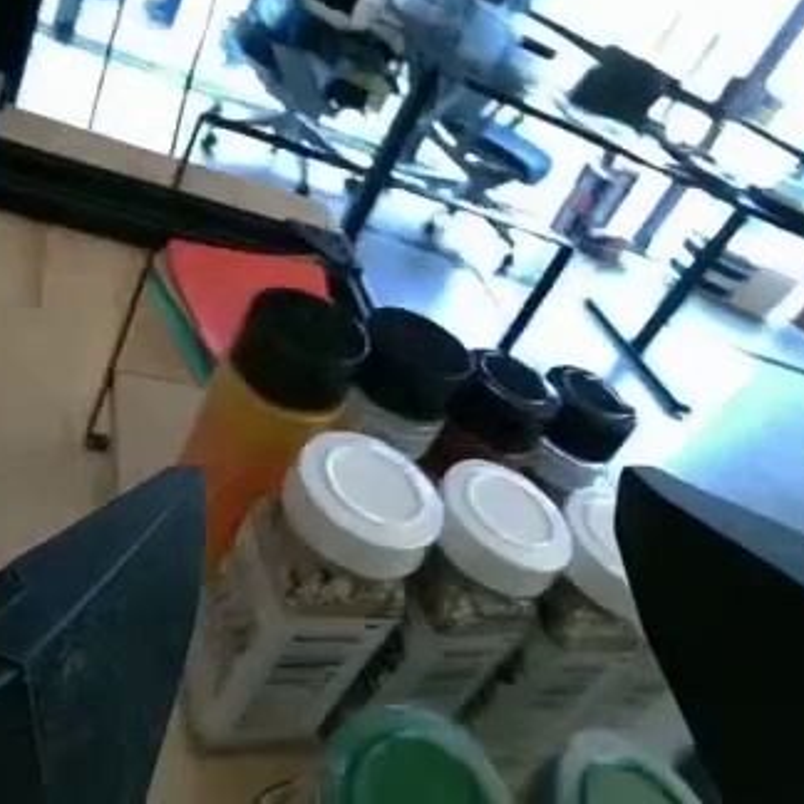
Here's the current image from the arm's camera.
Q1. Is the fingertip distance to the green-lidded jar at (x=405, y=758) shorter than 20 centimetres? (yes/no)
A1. Yes

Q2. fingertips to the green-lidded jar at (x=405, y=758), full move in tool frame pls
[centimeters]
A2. right: 0.3, down: 7.5 and forward: 2.7

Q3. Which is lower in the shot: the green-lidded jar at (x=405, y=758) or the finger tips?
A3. The green-lidded jar at (x=405, y=758)

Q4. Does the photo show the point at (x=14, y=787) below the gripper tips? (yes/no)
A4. Yes

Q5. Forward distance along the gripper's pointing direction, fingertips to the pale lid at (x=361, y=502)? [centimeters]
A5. 9.7

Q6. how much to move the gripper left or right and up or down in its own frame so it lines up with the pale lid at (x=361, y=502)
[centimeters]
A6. left: 0.5 and down: 5.8

